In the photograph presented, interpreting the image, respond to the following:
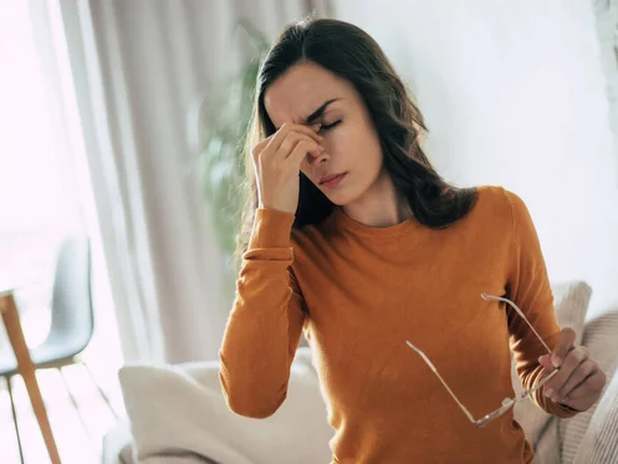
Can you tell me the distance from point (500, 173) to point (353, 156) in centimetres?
152

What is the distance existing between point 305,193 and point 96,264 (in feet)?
9.83

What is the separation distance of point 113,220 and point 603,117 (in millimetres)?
2399

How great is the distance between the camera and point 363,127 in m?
1.19

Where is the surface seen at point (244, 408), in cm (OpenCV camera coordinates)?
(-9, 25, 110)

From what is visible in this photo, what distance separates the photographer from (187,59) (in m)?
3.65

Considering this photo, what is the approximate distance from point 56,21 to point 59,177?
951 mm

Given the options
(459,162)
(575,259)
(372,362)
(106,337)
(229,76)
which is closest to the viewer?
(372,362)

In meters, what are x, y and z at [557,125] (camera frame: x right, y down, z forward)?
(0.71, -0.31, 2.23)

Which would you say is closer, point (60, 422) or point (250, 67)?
point (250, 67)

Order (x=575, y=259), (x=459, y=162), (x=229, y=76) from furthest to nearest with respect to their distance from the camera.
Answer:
(x=229, y=76) → (x=459, y=162) → (x=575, y=259)

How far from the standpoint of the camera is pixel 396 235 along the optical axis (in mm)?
1199

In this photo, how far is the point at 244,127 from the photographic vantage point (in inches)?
126

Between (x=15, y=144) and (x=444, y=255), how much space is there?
3721 millimetres

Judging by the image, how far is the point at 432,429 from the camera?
1.10 m

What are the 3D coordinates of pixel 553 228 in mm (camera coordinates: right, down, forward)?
(742, -11, 2360)

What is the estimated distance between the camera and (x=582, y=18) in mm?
2028

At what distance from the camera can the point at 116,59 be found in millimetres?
3561

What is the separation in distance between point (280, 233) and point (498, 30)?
5.25 ft

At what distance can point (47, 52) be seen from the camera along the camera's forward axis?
3945 mm

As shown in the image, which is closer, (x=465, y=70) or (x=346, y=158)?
(x=346, y=158)

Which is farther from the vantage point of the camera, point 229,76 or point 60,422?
point 60,422

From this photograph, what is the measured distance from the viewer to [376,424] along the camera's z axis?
1114mm
